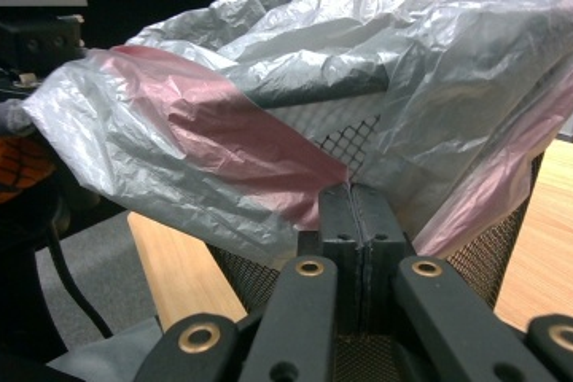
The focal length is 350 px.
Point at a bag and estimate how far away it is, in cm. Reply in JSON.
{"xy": [428, 72], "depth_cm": 9.5}
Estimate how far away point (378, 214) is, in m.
0.092
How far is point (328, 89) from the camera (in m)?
0.097
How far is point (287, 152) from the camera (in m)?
0.111
